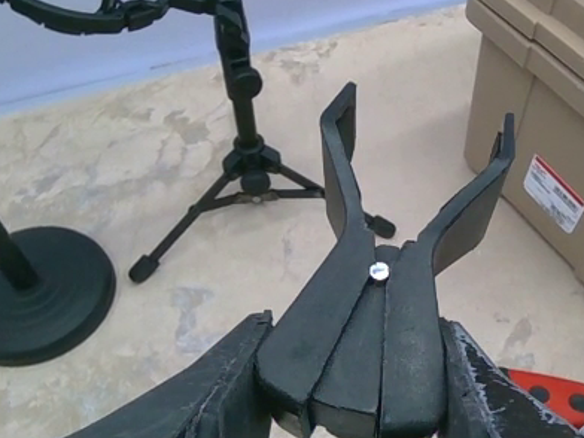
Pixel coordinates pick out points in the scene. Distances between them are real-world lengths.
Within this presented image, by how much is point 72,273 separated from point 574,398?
0.363 m

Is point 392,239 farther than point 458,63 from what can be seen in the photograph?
No

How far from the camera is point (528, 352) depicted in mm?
442

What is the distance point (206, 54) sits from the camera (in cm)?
66.5

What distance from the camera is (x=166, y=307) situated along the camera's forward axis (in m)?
0.483

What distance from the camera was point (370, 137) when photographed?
57.6 centimetres

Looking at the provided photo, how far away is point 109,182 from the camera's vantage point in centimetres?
55.8

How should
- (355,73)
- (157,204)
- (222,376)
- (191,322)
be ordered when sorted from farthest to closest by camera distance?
1. (355,73)
2. (157,204)
3. (191,322)
4. (222,376)

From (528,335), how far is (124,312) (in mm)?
294

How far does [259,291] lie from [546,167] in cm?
23.0

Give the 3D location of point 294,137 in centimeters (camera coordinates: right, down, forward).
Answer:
(0.4, -7.2, 58.0)

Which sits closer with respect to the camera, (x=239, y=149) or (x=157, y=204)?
(x=239, y=149)

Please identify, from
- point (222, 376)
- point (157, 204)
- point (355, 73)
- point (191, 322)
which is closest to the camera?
point (222, 376)

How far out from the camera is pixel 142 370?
0.455 metres

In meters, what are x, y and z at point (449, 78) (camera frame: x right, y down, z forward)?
(0.156, -0.140, 0.621)

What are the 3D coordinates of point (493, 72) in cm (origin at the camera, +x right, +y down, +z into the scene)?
(14.6, -10.6, 44.7)

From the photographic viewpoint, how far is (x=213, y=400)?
96 millimetres

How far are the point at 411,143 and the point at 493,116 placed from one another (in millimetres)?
107

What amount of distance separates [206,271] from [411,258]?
37.5 cm

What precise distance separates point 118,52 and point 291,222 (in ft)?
0.839

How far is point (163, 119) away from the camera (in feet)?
1.970

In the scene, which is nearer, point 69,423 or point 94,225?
point 69,423

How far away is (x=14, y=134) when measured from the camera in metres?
0.597
